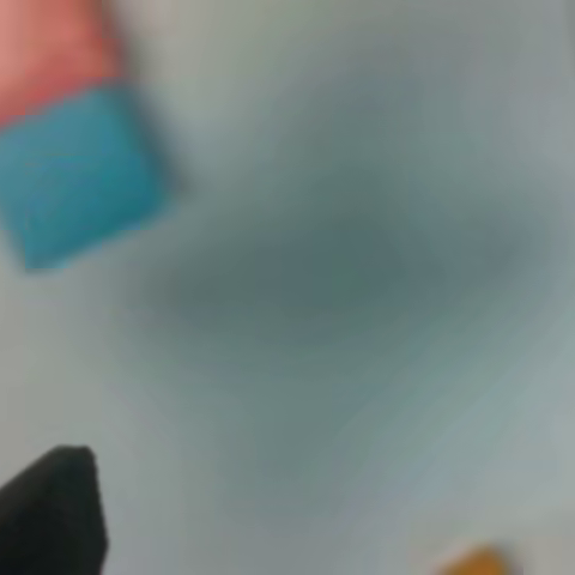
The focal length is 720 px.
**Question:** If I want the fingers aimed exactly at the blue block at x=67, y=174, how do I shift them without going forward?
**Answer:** Needs 8.4 centimetres to the left and 2.3 centimetres up to point at the blue block at x=67, y=174.

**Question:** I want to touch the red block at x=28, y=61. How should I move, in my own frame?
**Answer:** 9.1 centimetres to the left, 5.5 centimetres up and 12.2 centimetres forward, gripper frame.

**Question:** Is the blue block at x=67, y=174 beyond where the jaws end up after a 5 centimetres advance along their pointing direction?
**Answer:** yes

